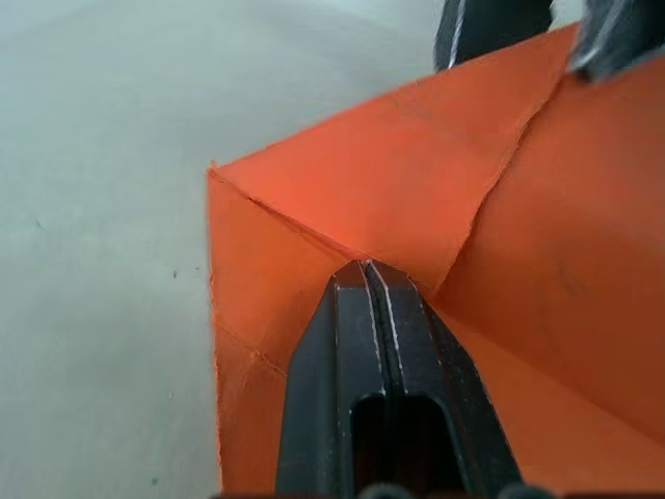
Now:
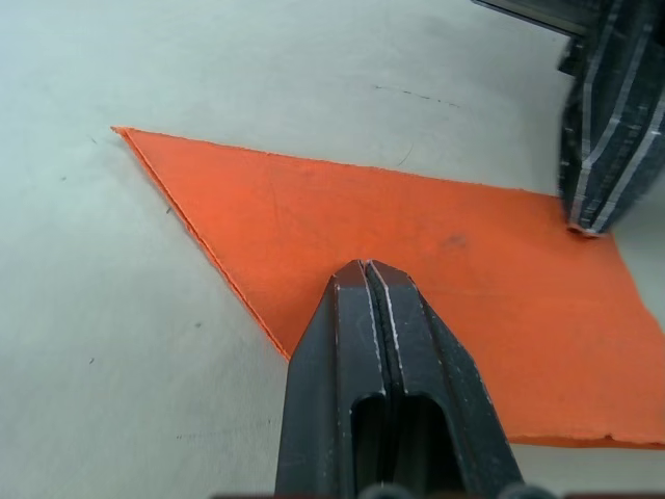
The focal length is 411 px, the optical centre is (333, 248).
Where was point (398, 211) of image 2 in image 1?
hidden
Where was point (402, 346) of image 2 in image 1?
on the gripper
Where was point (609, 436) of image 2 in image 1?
out of view
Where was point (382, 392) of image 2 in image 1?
on the gripper
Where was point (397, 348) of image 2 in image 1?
on the gripper
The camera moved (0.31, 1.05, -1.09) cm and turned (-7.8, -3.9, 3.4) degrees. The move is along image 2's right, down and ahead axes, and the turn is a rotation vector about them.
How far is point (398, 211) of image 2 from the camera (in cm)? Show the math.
Same point in image 1: hidden, so can't triangulate
Depth by eye ≈ 11.6 cm
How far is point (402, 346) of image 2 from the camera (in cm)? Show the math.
Same point in image 1: it moves with the camera, so can't triangulate
Depth by eye ≈ 6.4 cm
